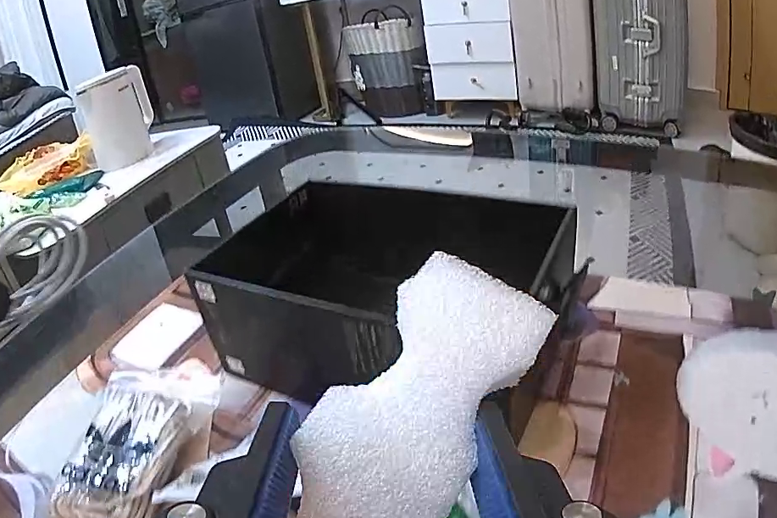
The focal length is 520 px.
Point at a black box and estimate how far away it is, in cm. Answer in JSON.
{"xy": [307, 341], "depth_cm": 24.2}
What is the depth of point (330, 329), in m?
0.227
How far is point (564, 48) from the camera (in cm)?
166.3
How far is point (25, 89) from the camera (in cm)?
164.8
